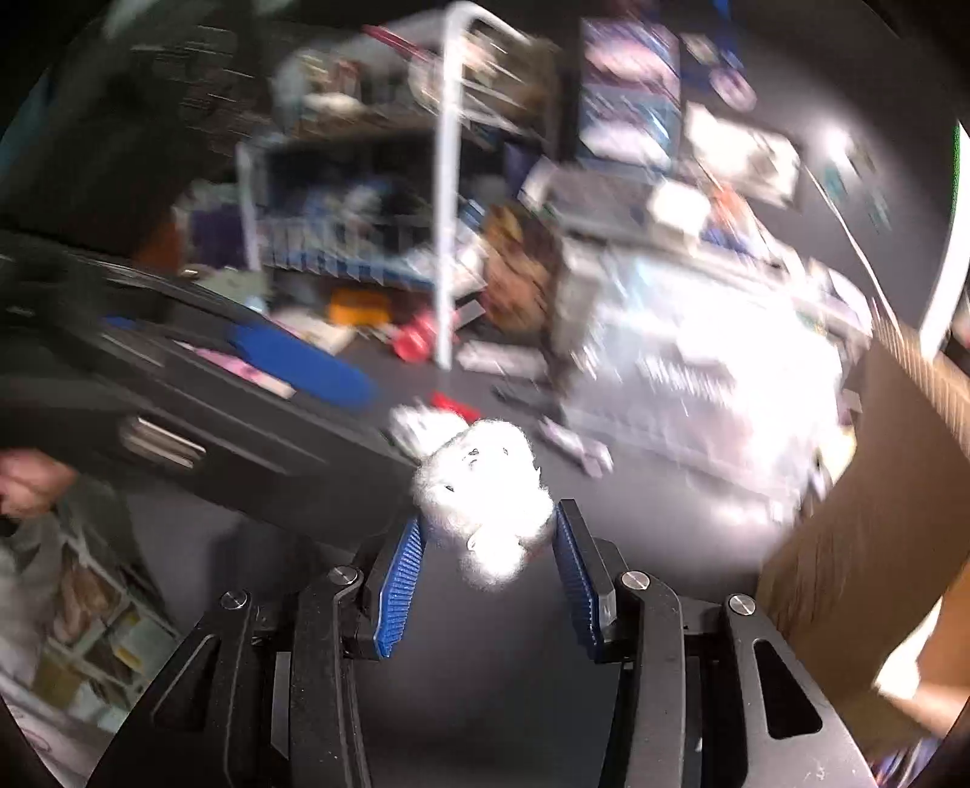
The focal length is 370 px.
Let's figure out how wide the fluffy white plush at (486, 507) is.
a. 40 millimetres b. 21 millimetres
a
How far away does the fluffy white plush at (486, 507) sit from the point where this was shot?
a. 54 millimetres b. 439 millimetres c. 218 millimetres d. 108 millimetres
d
